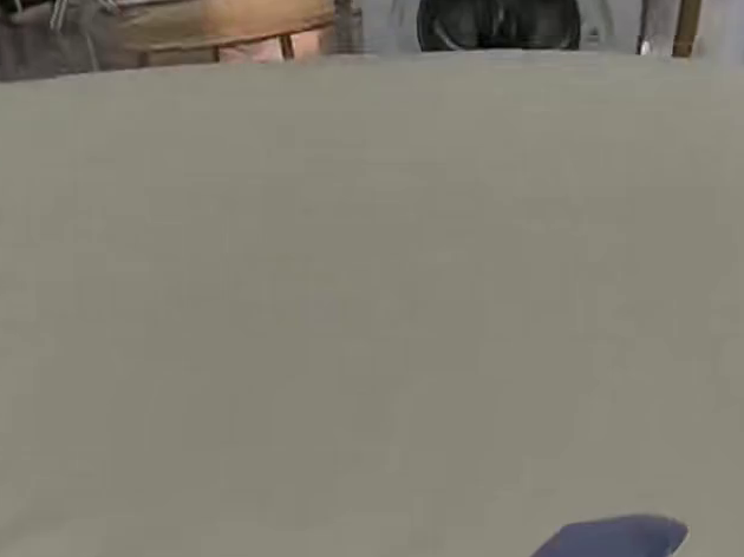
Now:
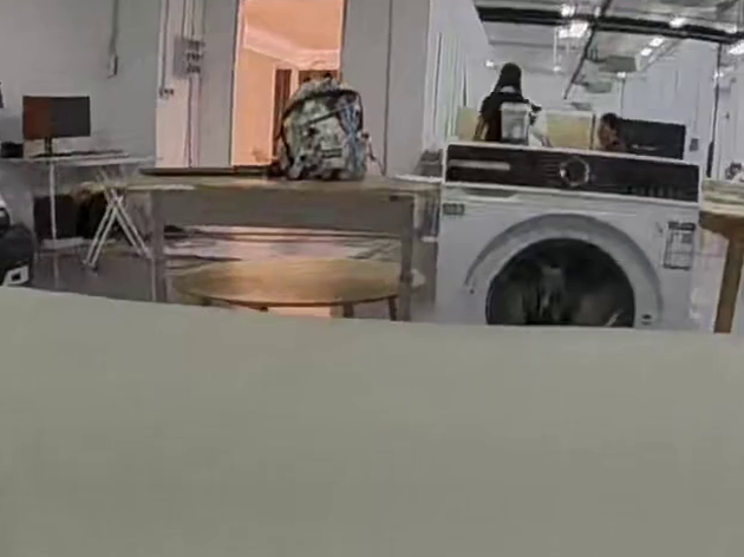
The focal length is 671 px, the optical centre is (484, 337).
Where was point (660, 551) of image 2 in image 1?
[434, 333]
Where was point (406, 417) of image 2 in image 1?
[237, 177]
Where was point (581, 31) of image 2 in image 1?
out of view
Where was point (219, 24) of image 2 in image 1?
out of view
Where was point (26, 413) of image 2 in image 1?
out of view
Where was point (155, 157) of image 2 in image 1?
out of view
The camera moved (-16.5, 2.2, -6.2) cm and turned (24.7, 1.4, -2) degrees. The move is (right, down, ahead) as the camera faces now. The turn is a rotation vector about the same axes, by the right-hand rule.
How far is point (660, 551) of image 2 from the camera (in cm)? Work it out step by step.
In image 1: (434, 333)
Lens distortion: too large to triangulate
Depth by eye ≈ 43.8 cm
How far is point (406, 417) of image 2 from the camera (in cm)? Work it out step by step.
In image 1: (237, 177)
Lens distortion: too large to triangulate
Depth by eye ≈ 64.6 cm
